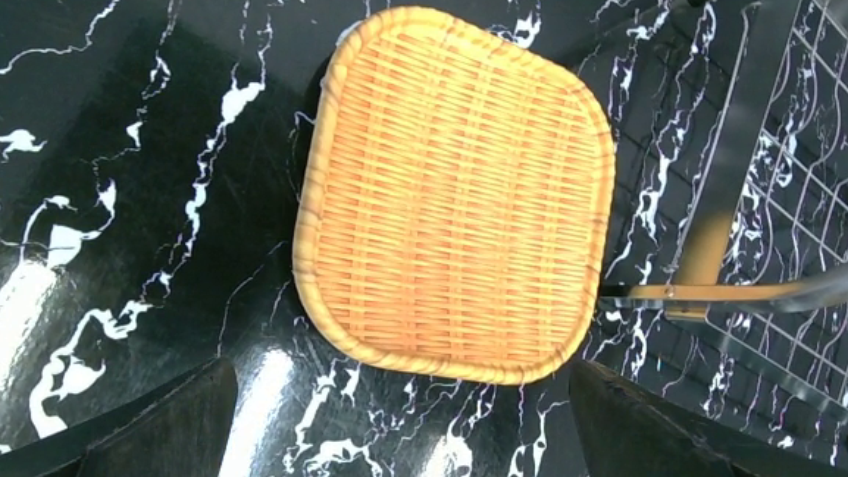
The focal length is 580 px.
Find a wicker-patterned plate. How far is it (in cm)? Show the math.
Location: (456, 200)
Opposite edges: (426, 372), (486, 32)
Size in pixels = sqrt((486 - 426)^2 + (372 - 32)^2) = 345 px
Physical size: about 19.7 cm
Depth = focal length * physical size / size in pixels = 580 * 19.7 / 345 = 33.1 cm
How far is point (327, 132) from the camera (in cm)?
28.8
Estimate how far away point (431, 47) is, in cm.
31.7
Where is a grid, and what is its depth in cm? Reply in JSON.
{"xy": [809, 215], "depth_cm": 51.3}
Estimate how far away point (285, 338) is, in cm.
30.8
